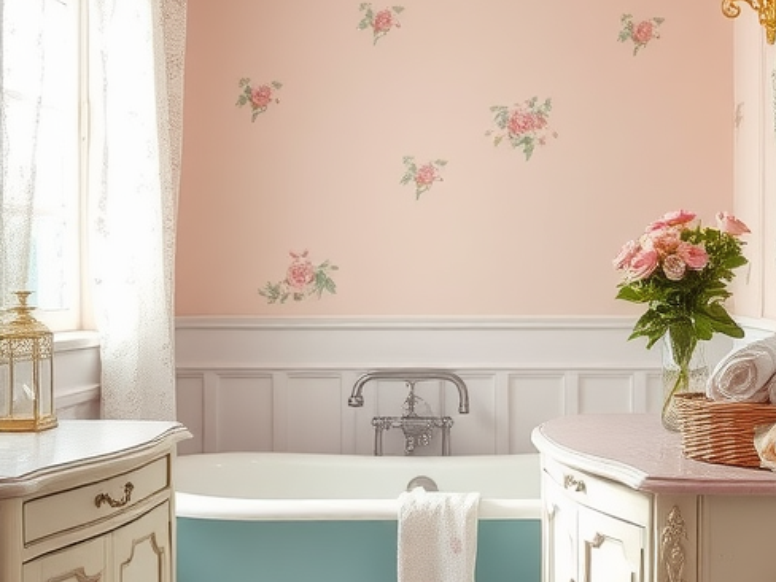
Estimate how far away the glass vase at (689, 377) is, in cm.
269.9
